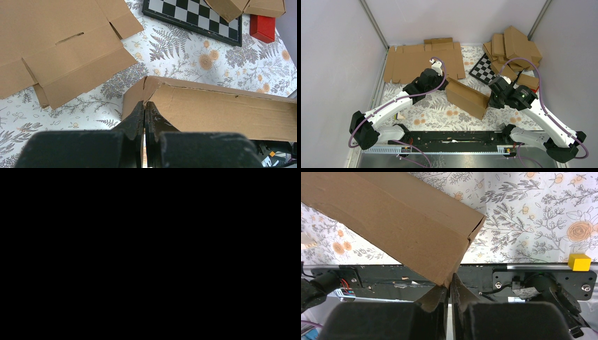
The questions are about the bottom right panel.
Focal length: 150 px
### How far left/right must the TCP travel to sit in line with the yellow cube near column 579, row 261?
24.2 centimetres right

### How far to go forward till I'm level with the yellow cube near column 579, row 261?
About 9.3 centimetres

